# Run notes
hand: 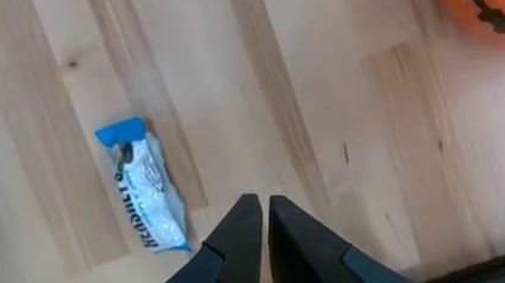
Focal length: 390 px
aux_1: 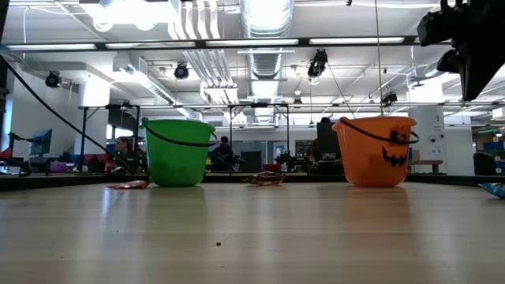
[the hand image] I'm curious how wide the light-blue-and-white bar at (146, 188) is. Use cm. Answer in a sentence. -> The light-blue-and-white bar at (146, 188) measures 3.0 cm across.
